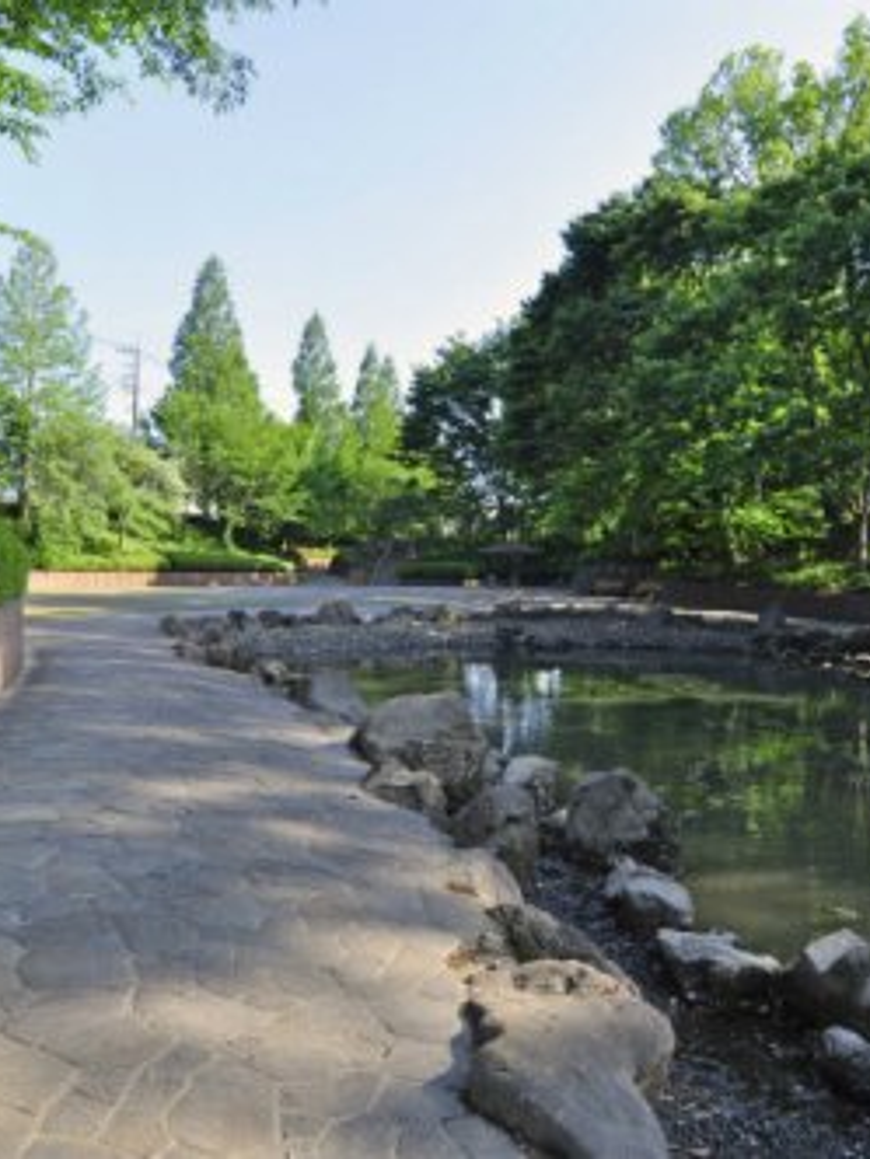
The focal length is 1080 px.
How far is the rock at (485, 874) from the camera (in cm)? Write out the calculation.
Endpoints: (448, 862), (524, 898)
Actual span ~ 39.8 cm
Span in the image = sqrt((524 - 448)**2 + (898 - 862)**2) = 84 px
Depth = focal length * actual span / span in the image = 1080 * 39.8 / 84 = 511.7 cm
